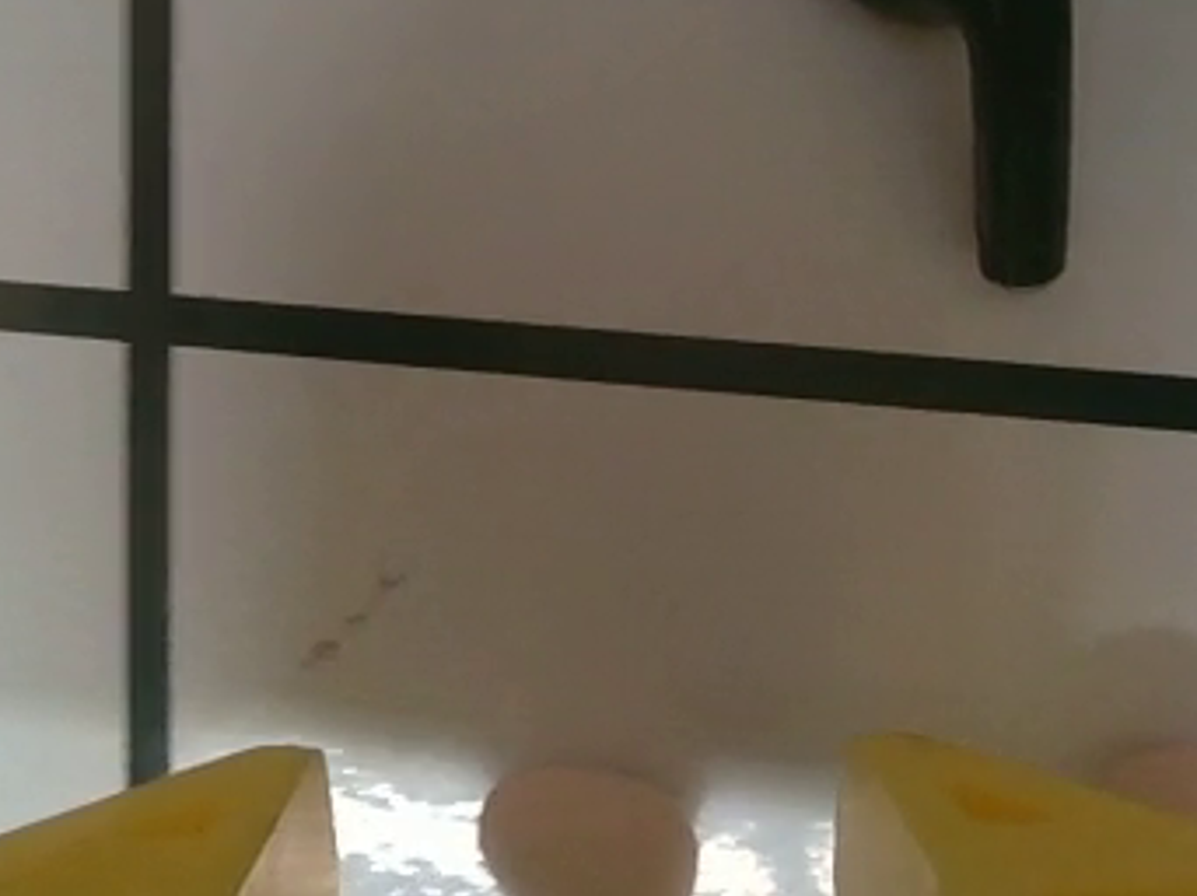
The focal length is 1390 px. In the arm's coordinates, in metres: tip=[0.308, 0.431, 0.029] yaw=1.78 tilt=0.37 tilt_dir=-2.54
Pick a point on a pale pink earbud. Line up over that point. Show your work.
Pale pink earbud: at (593, 866)
Spot straight below the gripper: (607, 723)
Offset right in the picture: about -0.001 m
Offset up in the picture: about -0.011 m
Picture right, in the arm's axes = (cos(yaw), sin(yaw)) = (cos(1.78), sin(1.78)) = (-0.208, 0.978)
Picture up, in the arm's axes = (-sin(yaw), cos(yaw)) = (-0.978, -0.208)
Move = offset right * picture right + offset up * picture up = -0.001 * (-0.208, 0.978) + (-0.011) * (-0.978, -0.208) = (0.011, 0.001) m
Target = tip + move = (0.308, 0.431) + (0.011, 0.001) = (0.319, 0.432) m
Length of the move = sqrt(0.011^2 + 0.001^2) = 0.011 m
Lined up to begin with (within 0.02 m)? 0.011 < 0.02, so yes
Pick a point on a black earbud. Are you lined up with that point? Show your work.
Black earbud: at (1020, 43)
Spot straight below the gripper: (607, 723)
Offset right in the picture: about 0.028 m
Offset up in the picture: about 0.050 m
Picture right, in the arm's axes = (cos(yaw), sin(yaw)) = (cos(1.78), sin(1.78)) = (-0.208, 0.978)
Picture up, in the arm's axes = (-sin(yaw), cos(yaw)) = (-0.978, -0.208)
Move = offset right * picture right + offset up * picture up = 0.028 * (-0.208, 0.978) + 0.050 * (-0.978, -0.208) = (-0.055, 0.017) m
Target = tip + move = (0.308, 0.431) + (-0.055, 0.017) = (0.253, 0.448) m
Length of the move = sqrt((-0.055)^2 + 0.017^2) = 0.058 m
Lined up (within 0.02 m)? 0.058 >= 0.02, so no
